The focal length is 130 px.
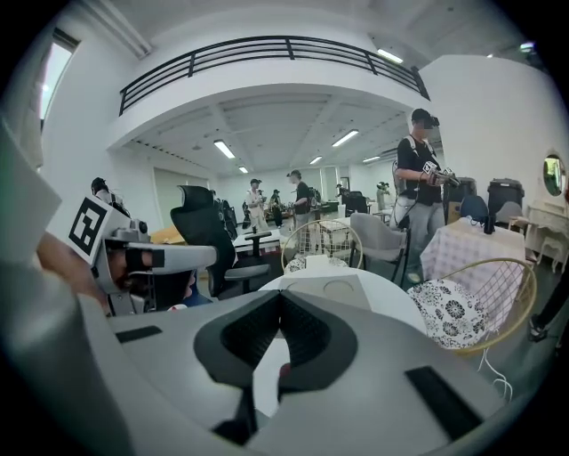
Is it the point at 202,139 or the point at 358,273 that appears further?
the point at 202,139

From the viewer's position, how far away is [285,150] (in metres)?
4.331

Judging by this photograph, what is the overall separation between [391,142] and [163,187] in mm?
7447

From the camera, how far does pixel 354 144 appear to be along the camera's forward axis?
4142 mm

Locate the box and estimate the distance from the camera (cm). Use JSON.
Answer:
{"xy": [325, 289], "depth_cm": 33.7}

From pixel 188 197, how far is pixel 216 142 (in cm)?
239.0

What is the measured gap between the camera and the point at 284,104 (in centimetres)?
192.2

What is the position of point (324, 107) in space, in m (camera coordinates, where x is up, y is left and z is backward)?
(2.260, -0.789, -2.037)

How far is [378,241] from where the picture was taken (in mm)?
837

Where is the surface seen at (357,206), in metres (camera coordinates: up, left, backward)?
(0.464, -1.836, -3.035)

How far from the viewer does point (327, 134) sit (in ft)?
10.773

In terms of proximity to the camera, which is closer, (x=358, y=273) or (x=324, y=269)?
(x=358, y=273)

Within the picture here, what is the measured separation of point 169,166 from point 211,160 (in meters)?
1.520

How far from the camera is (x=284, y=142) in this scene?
12.186 feet

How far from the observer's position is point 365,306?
0.808 feet

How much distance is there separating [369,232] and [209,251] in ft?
3.286

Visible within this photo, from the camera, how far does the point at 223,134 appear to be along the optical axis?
8.671ft

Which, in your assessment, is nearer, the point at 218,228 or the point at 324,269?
the point at 324,269
